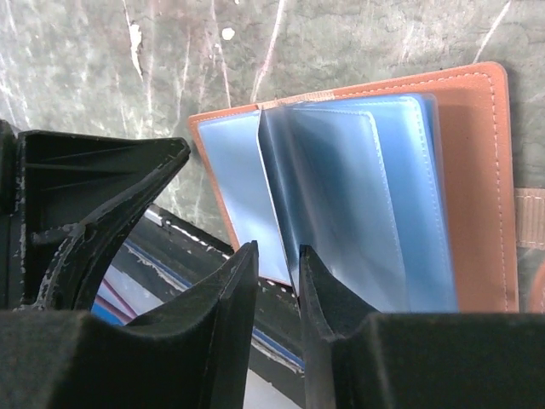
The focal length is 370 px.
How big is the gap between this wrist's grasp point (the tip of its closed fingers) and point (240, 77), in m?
0.085

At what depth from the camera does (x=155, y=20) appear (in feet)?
0.659

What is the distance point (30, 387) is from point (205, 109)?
188mm

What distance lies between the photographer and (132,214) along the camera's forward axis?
0.191m

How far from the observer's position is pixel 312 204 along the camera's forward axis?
150 millimetres

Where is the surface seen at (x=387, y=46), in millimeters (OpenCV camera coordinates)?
(39, -54, 124)

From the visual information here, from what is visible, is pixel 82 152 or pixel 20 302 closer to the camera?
pixel 20 302

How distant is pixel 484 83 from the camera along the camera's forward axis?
0.344ft

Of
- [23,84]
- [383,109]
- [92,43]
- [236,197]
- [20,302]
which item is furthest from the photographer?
[23,84]

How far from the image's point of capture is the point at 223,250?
264 millimetres

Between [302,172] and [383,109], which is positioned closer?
[383,109]

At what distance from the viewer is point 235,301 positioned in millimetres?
90

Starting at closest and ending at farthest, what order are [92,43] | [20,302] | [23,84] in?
1. [20,302]
2. [92,43]
3. [23,84]

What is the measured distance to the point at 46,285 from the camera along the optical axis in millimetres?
137

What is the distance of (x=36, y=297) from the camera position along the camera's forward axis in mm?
140

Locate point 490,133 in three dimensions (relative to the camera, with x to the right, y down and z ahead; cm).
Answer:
(6.6, -2.2, 10.9)

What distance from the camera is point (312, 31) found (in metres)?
0.140

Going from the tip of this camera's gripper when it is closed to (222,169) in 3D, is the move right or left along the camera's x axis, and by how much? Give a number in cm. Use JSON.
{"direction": "left", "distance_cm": 2.8}

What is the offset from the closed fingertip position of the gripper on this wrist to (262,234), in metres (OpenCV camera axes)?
(-0.007, -0.002, 0.046)

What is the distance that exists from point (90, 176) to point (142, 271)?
212 millimetres

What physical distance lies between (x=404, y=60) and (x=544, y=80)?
0.136ft

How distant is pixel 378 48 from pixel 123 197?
132mm

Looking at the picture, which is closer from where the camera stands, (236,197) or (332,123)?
(332,123)

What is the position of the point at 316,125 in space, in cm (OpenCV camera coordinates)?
(1.6, -2.8, 13.3)

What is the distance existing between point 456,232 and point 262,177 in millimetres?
84

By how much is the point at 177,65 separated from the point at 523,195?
17.7 cm

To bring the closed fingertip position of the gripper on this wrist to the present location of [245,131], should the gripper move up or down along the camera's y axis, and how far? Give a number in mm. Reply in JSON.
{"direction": "up", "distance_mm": 50}
